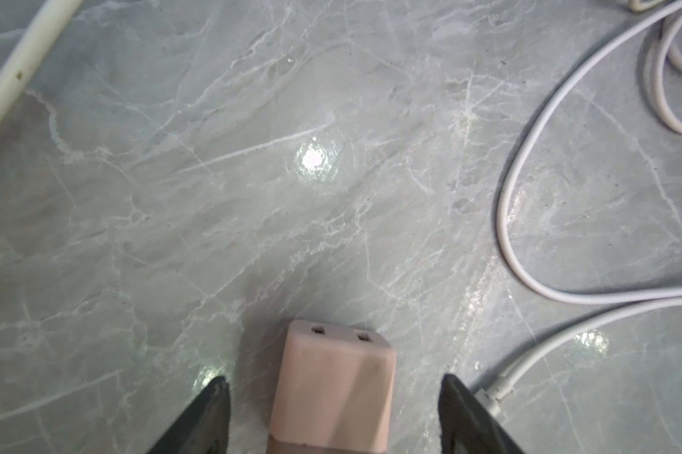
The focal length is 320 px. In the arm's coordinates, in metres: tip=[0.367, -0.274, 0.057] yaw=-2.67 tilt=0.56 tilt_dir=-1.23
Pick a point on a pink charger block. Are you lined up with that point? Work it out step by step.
Pink charger block: at (331, 406)
Where the gripper would land: (333, 372)
Error right in the image ≈ -0.001 m
Error up in the image ≈ -0.010 m
Image right, in the arm's axes = (cos(yaw), sin(yaw)) = (cos(-2.67), sin(-2.67)) = (-0.891, -0.454)
Image up, in the arm's axes = (-sin(yaw), cos(yaw)) = (0.454, -0.891)
Move = error right × image right + error up × image up = -0.001 × (-0.891, -0.454) + (-0.010) × (0.454, -0.891) = (-0.004, 0.009) m
New position = tip + move = (0.367, -0.274) + (-0.004, 0.009) = (0.363, -0.265) m
Length of the move = √((-0.004)² + 0.009²) = 0.010 m
Lined up (within 0.02 m)? 0.010 < 0.02, so yes
